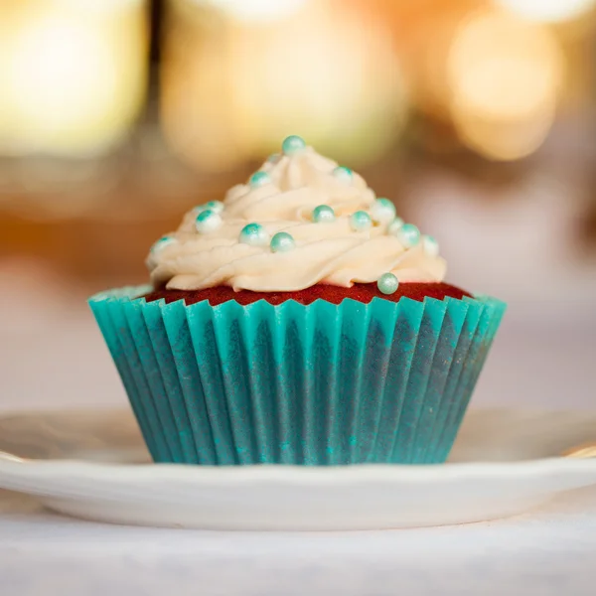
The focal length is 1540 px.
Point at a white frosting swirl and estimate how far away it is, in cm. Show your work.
Location: (308, 236)
Edge pixels: (150, 254), (421, 239)
Span in pixels = √((421 - 150)² + (254 - 239)²) = 271 px
True span ≈ 4.7 cm
Distance = focal length × true span / span in pixels = 1540 × 4.7 / 271 = 26.7 cm
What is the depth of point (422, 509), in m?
0.22
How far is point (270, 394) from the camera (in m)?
0.25
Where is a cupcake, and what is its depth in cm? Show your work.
Location: (298, 327)
Edge pixels: (98, 324), (495, 333)
Span in pixels = √((495 - 98)² + (333 - 324)²) = 397 px
True span ≈ 6.6 cm
Distance = focal length × true span / span in pixels = 1540 × 6.6 / 397 = 25.6 cm
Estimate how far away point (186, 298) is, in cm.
25.8
